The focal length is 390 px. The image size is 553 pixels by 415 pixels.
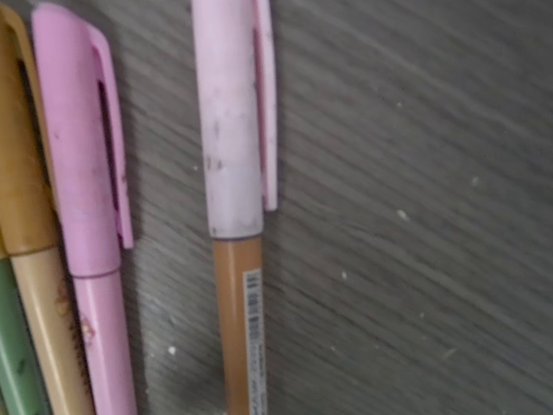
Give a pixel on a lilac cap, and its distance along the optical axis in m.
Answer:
(229,87), 0.089 m

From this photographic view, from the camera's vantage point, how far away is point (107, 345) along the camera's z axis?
0.091 meters

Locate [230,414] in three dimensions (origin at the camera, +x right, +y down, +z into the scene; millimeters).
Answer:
(-12, 52, 98)

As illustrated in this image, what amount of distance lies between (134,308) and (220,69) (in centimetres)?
6.2

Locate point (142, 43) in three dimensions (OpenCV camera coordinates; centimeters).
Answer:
(-3.4, -3.8, 9.5)

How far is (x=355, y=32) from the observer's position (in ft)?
0.328

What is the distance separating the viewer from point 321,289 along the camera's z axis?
0.343ft

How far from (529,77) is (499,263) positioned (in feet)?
0.131

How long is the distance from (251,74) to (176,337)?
66 mm

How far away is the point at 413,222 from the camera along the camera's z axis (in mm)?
105

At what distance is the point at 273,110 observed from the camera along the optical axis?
98mm

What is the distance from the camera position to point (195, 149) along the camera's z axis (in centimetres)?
9.8

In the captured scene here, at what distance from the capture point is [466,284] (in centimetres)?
10.8

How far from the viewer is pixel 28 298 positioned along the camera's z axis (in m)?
0.087

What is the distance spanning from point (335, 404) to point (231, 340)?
1.43 inches
